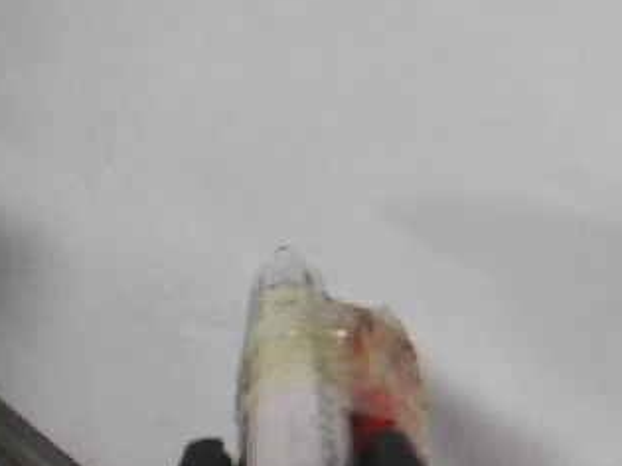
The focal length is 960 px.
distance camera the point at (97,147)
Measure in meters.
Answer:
Seen from the camera, the point at (97,147) lies at a depth of 0.331 m.
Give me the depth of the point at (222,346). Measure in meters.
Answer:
The camera is separated from the point at (222,346) by 0.300 m.
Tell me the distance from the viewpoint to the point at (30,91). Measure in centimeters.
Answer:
From the lens, the point at (30,91) is about 35.7 cm away.
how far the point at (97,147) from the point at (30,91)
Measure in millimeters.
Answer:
The straight-line distance between the point at (97,147) and the point at (30,91) is 45 mm.
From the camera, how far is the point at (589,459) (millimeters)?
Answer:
In camera coordinates, the point at (589,459) has a depth of 221 mm.
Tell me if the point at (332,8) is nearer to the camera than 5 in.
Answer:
No.
